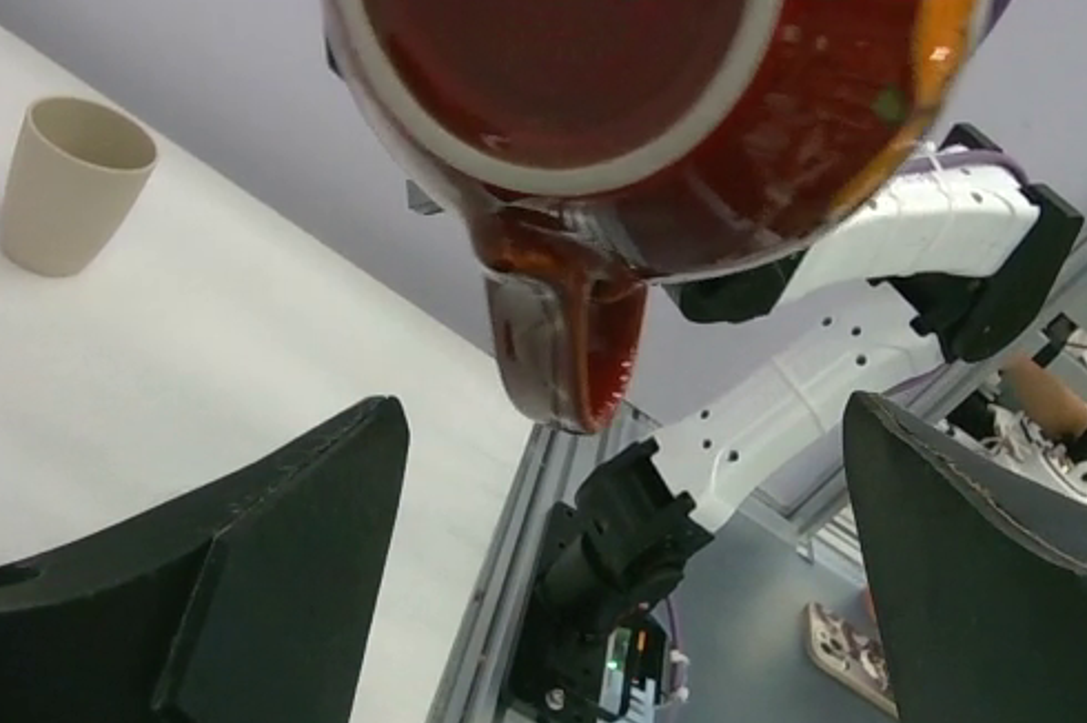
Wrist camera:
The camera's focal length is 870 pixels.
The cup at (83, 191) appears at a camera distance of 22 inches.
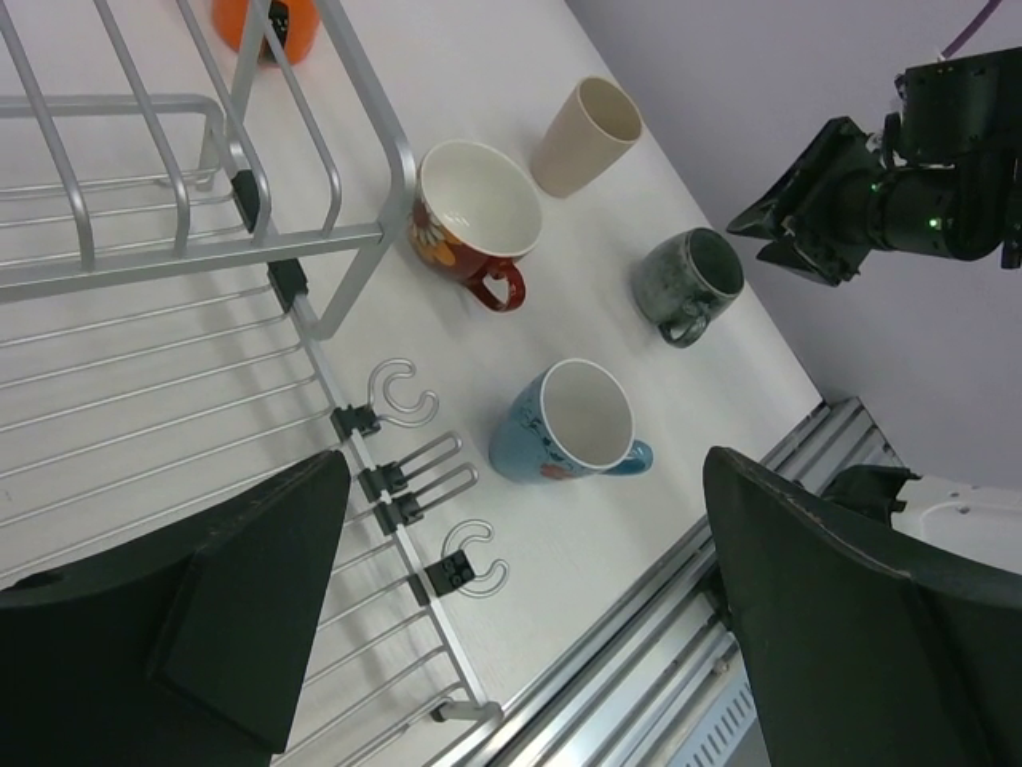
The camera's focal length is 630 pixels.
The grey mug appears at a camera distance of 24 inches.
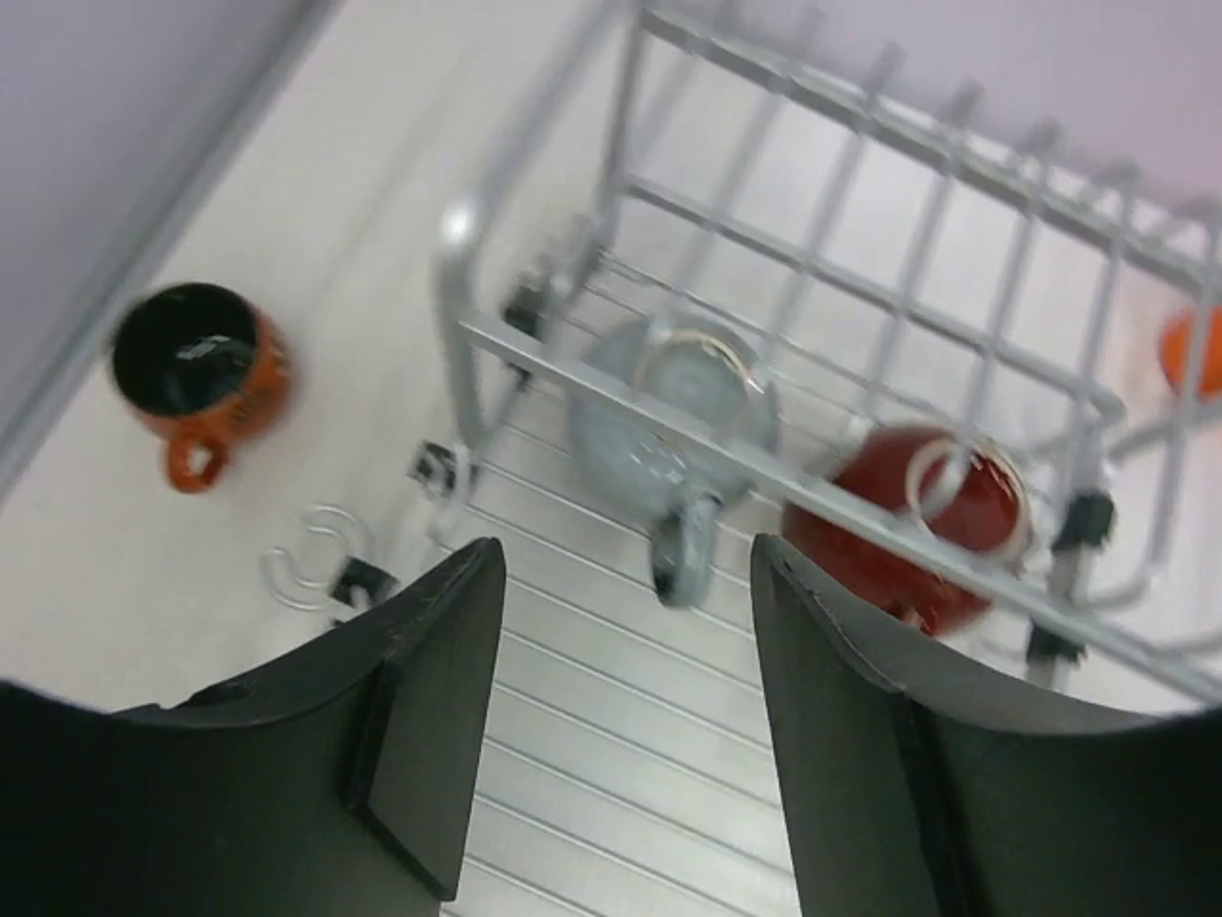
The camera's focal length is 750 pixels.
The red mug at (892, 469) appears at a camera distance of 13 inches.
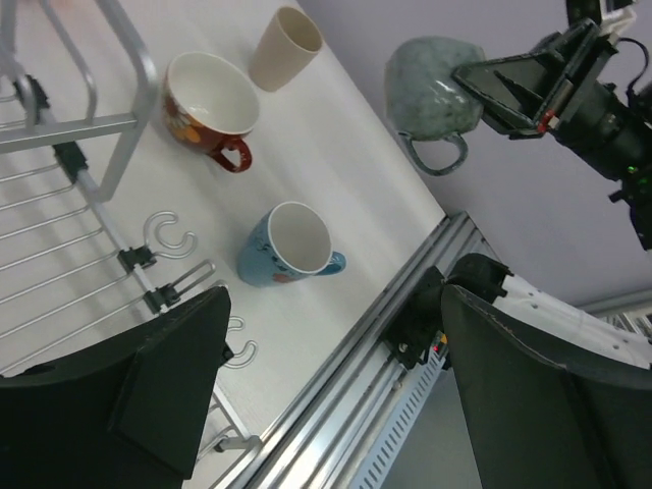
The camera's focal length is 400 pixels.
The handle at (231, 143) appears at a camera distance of 18 inches.
